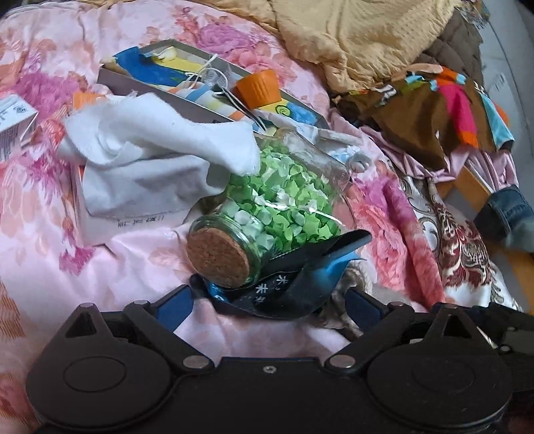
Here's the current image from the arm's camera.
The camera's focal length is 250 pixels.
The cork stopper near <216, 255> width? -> 4.4 centimeters wide.
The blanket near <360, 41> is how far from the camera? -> Estimated at 56.2 centimeters.
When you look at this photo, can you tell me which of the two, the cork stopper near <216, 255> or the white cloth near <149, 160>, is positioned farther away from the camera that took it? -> the cork stopper
